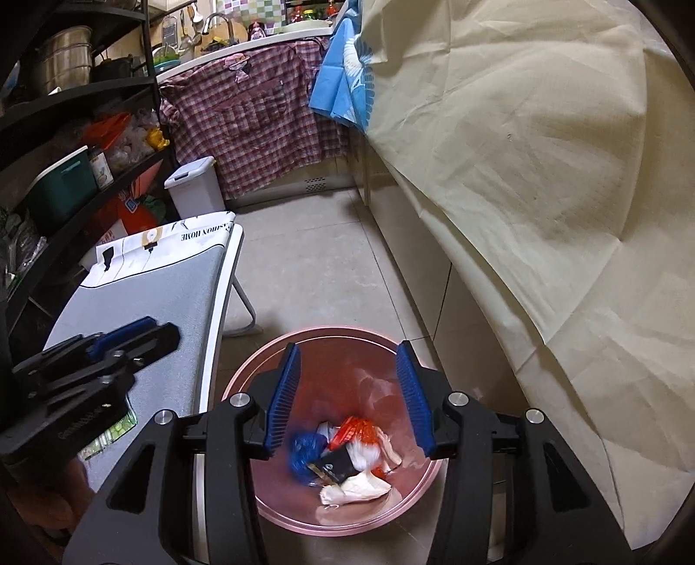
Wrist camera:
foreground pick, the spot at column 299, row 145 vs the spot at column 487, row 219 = the spot at column 487, row 219
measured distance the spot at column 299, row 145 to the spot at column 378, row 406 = 42 inches
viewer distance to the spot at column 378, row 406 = 16 inches
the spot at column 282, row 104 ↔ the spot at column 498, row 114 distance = 43 inches
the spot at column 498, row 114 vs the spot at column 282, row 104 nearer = the spot at column 498, row 114
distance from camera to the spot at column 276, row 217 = 45 inches
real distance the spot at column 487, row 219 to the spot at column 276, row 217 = 43 inches
